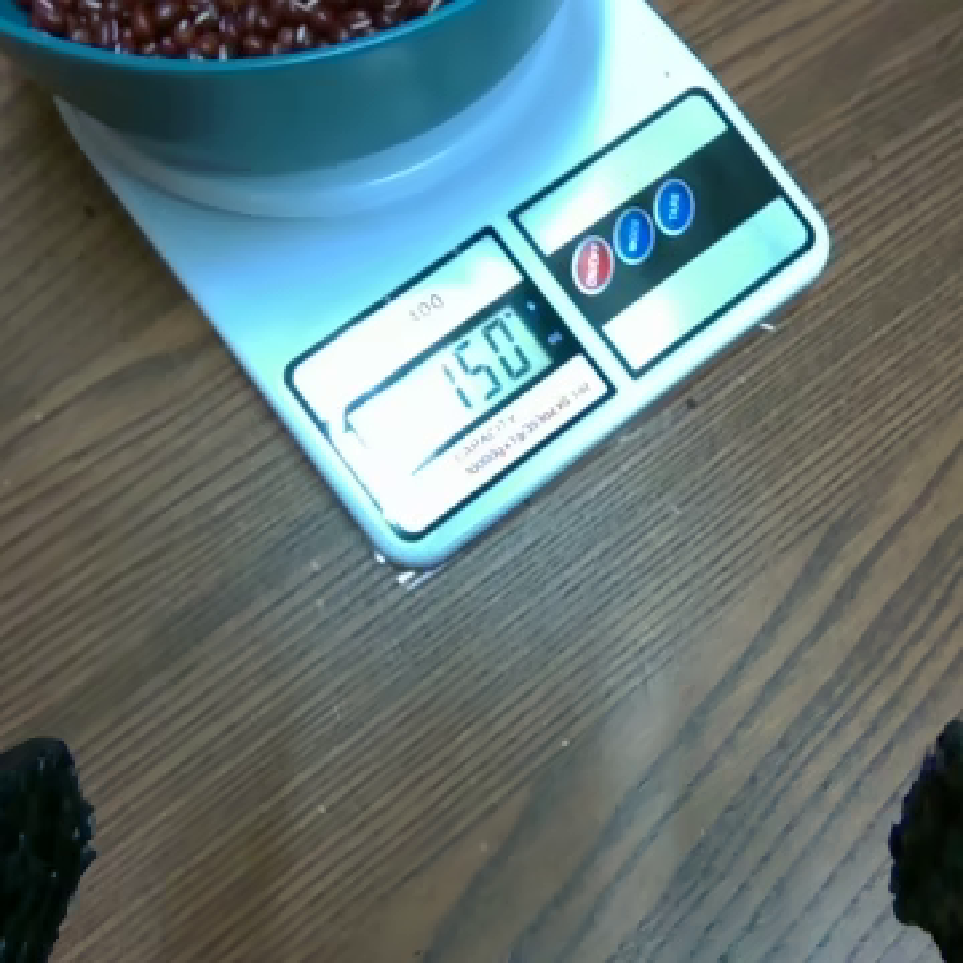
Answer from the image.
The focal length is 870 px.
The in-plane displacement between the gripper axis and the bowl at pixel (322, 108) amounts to 36 millimetres to the left and 64 millimetres up.
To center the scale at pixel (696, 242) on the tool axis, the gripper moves 51 millimetres to the right and 27 millimetres up.
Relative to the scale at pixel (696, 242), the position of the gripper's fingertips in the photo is lower.
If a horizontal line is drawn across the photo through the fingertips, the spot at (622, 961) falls below it.
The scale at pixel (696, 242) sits 236 millimetres from the camera.
